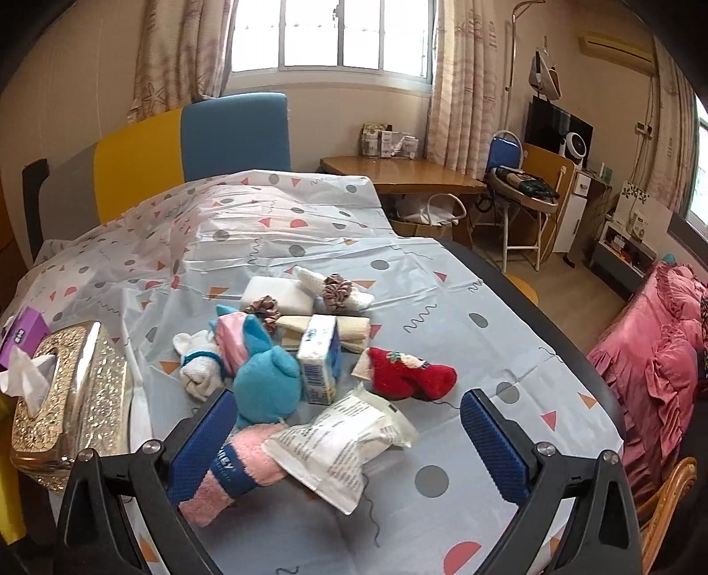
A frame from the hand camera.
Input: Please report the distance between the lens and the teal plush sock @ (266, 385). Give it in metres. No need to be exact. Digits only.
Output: 0.21
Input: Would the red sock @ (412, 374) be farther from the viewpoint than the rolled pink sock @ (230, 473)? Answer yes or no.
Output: yes
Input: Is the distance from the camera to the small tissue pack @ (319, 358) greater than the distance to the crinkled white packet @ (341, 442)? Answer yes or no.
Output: yes
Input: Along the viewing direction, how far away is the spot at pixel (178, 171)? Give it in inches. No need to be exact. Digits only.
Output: 28
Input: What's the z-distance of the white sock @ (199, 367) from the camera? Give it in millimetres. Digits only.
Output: 227
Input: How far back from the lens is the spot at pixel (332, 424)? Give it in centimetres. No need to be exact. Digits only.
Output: 20
